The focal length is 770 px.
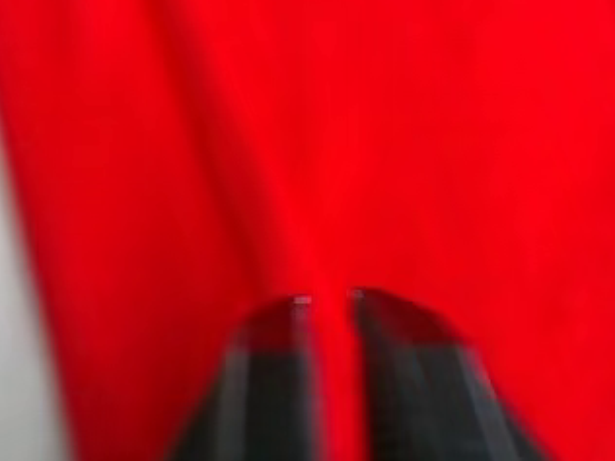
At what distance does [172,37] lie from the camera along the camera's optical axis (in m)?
0.157

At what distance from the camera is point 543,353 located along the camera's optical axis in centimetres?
16.1

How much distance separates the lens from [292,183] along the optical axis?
6.17 inches

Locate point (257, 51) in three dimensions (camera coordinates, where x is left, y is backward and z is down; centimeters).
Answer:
(1.1, -16.3, -3.8)

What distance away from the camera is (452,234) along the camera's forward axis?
164 millimetres

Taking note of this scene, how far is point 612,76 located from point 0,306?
5.90 inches

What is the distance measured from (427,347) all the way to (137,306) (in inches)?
2.88

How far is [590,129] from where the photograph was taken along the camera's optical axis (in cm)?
18.2

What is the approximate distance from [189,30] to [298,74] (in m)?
0.025

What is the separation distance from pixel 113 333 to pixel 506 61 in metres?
0.112

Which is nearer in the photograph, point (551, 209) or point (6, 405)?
point (6, 405)

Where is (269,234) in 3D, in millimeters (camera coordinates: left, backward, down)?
(8, -150, 1)

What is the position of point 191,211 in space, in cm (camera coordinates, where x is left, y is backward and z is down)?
(2.3, -14.7, -0.4)

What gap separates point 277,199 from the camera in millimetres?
154

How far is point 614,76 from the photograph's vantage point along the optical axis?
0.621 ft

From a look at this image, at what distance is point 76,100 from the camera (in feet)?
0.477

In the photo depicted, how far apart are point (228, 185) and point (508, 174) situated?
6.5cm

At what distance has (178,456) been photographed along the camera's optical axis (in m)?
0.069

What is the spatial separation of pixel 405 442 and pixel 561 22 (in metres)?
0.153

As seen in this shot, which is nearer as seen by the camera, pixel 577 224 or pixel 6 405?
pixel 6 405
